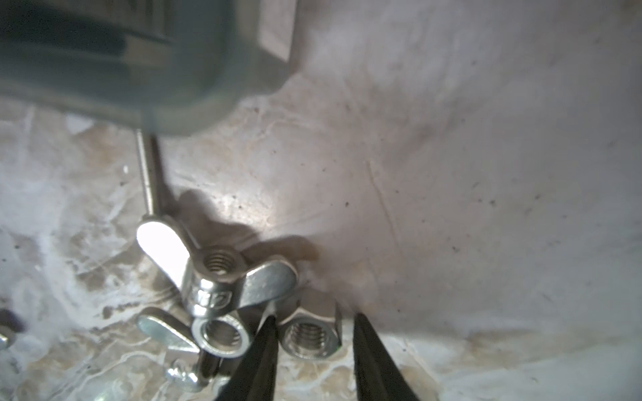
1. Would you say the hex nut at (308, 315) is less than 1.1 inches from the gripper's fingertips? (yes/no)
yes
